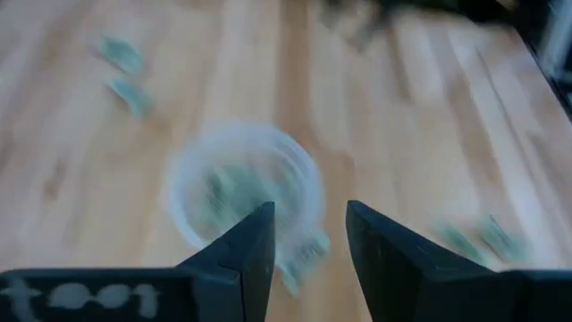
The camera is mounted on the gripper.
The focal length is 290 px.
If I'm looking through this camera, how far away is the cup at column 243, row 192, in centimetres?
23.5
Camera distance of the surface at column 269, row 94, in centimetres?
31.9
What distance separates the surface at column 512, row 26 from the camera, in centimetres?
50.0
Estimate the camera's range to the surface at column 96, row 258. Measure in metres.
0.210
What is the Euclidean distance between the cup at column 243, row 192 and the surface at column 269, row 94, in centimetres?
13.1
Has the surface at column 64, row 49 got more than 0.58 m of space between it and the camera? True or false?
false
